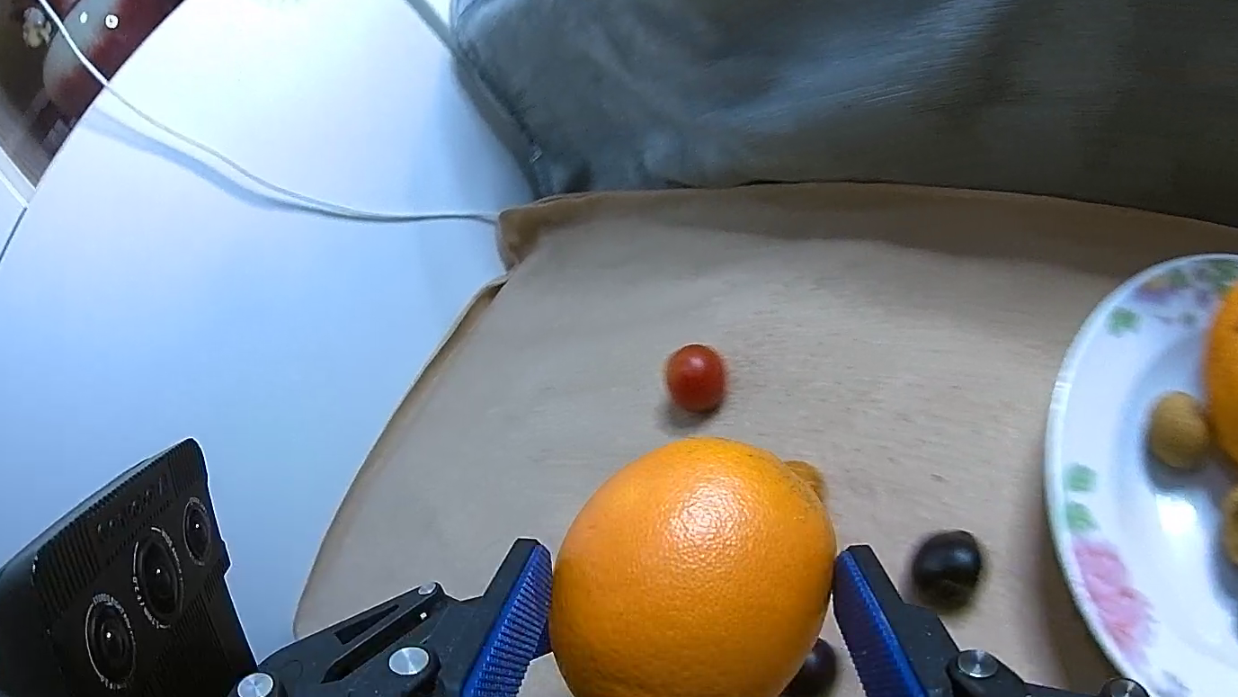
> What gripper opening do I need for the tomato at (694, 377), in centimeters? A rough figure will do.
I'd put it at 3 centimeters.
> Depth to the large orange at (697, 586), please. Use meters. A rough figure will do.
Around 0.10 meters.
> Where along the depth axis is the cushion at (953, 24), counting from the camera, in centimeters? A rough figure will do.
15 centimeters, roughly.
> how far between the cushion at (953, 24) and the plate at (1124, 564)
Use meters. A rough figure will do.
That's roughly 0.20 meters.
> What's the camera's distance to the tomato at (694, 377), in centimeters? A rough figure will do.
Close to 25 centimeters.
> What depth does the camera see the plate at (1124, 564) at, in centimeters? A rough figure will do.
Approximately 12 centimeters.
